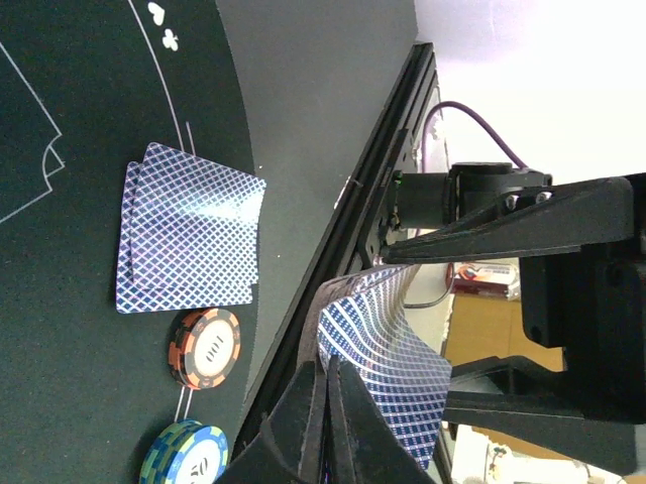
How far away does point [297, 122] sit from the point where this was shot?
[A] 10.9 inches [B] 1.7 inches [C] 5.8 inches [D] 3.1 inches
[A]
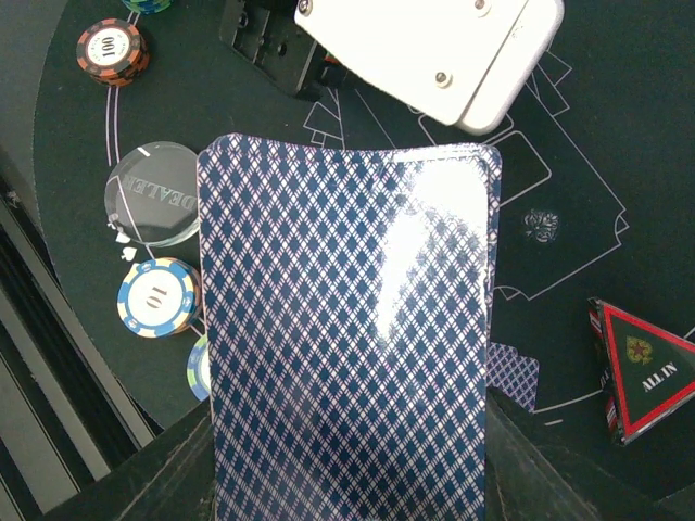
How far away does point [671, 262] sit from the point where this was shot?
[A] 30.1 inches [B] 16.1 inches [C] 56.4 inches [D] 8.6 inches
[D]
